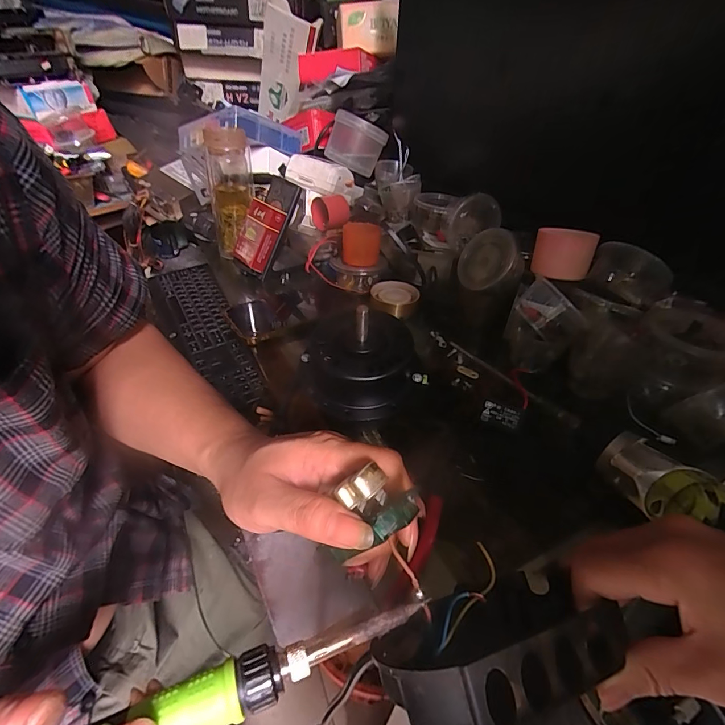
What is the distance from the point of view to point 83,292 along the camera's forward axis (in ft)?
0.932

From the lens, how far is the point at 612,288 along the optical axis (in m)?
0.439

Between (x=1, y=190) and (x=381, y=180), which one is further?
(x=381, y=180)

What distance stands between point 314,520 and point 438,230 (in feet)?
1.519

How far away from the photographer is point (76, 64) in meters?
0.816

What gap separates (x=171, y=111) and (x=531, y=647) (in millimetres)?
1221

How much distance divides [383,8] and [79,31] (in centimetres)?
66.9

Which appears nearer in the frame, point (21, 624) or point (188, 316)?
point (21, 624)

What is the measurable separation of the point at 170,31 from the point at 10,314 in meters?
1.009

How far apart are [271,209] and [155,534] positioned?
426 mm

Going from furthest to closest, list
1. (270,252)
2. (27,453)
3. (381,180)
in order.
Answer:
(381,180) → (270,252) → (27,453)

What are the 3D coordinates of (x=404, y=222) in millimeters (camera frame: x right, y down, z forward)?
(64, -215, 612)

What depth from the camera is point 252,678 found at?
0.158 meters

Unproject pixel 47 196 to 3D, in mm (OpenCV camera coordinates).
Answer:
(-187, -98, 236)

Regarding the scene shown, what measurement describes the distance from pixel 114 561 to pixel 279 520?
32.1cm

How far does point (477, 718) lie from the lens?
6.11 inches

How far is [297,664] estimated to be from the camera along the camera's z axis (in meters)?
0.168

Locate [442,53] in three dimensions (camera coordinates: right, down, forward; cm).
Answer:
(14.7, -57.1, 73.4)

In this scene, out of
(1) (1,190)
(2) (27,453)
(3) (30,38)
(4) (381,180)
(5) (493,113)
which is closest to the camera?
(1) (1,190)

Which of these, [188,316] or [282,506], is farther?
[188,316]

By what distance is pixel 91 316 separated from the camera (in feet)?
0.990

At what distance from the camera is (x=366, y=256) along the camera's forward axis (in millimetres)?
553

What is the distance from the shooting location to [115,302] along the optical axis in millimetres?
322
